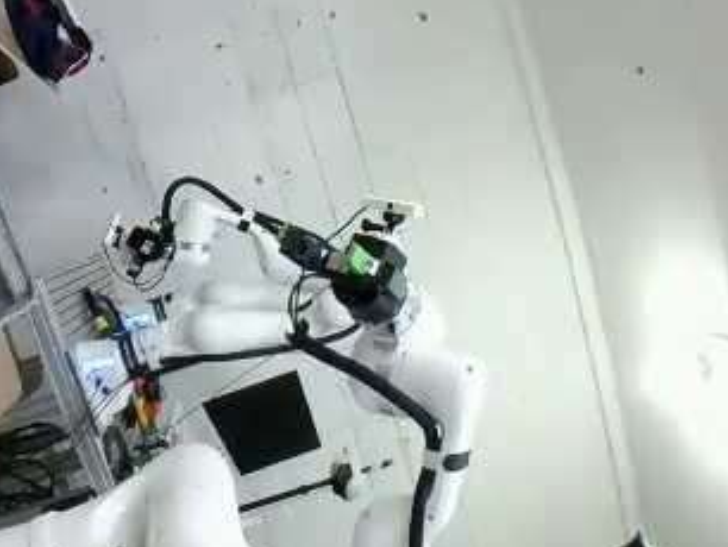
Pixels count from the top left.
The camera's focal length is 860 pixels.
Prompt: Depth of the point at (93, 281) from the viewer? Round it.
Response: 2.5 m.

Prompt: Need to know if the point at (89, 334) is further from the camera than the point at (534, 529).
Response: No.

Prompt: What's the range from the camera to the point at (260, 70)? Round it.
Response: 3.7 m.

